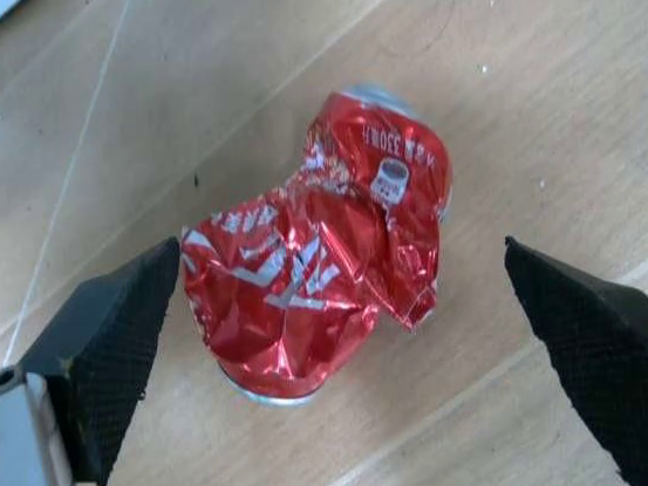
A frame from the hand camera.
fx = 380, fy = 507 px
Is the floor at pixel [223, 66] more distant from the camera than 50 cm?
No
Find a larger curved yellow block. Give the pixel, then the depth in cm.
There isn't a larger curved yellow block in this view.
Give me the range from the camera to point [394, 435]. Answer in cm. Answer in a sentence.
The depth of point [394, 435] is 15.6 cm.
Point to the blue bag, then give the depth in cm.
No blue bag in view, so I can't say.
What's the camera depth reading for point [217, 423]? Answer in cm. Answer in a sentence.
The distance between the camera and point [217, 423] comes out to 17.7 cm.
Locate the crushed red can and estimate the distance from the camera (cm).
[316, 271], 13.0 cm
